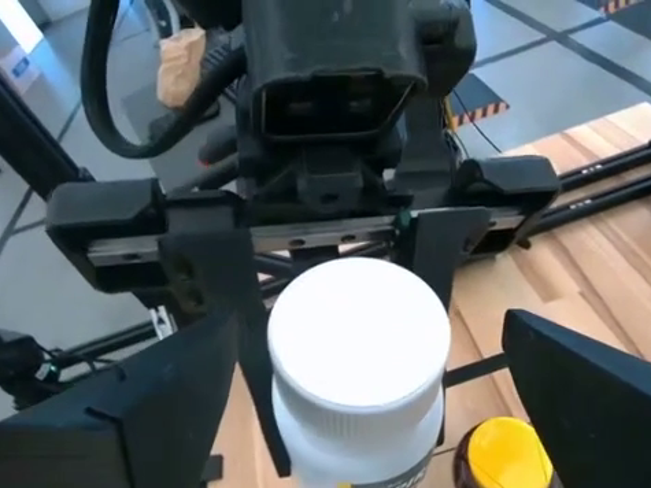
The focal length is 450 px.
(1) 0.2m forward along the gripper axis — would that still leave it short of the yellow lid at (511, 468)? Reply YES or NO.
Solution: NO
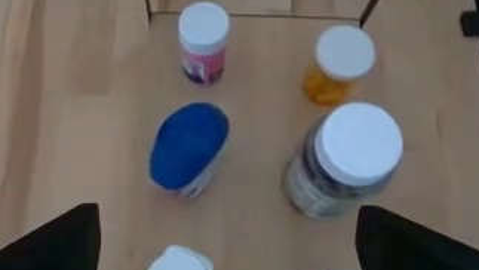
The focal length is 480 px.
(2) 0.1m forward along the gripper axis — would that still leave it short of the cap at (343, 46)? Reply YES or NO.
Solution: YES
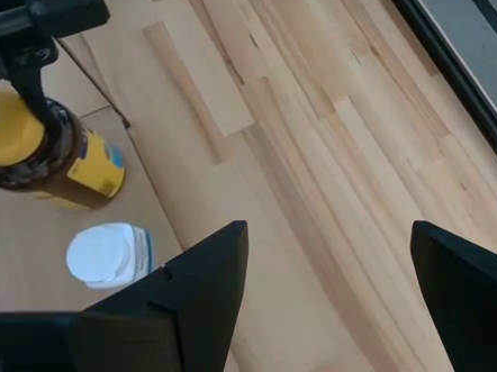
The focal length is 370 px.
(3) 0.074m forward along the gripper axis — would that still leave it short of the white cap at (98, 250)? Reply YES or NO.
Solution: YES
